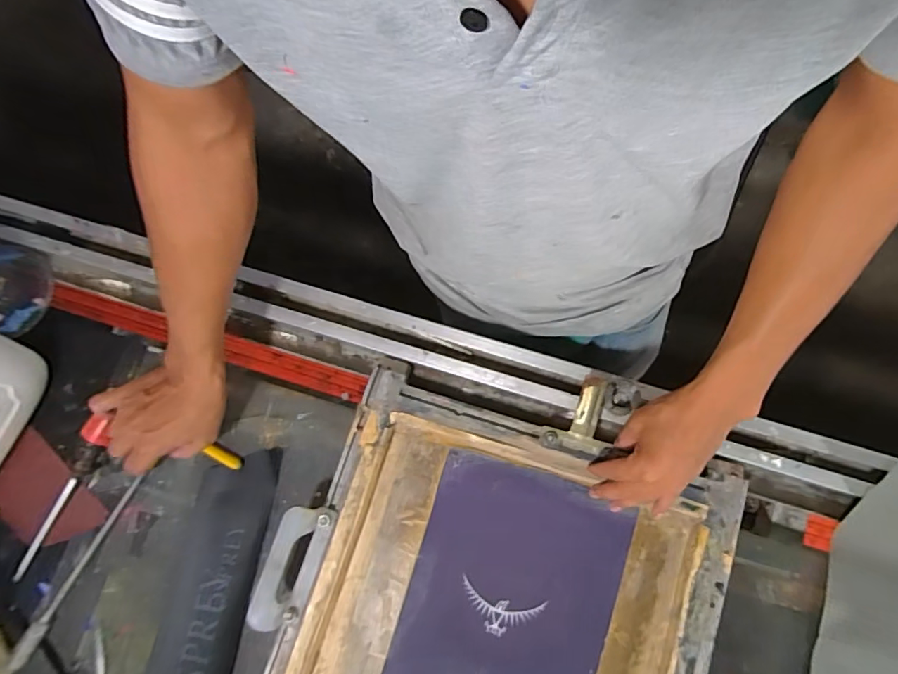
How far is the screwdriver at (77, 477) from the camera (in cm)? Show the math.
Opposite edges: (99, 414), (20, 581)
Actual size across the line of sight ≈ 20.0 cm
Size in the image = sqrt((99 - 20)^2 + (581 - 414)^2) = 185 px
Focal length ≈ 500 px
Distance from the camera = focal length * actual size / size in the image = 500 * 20.0 / 185 = 54.1 cm
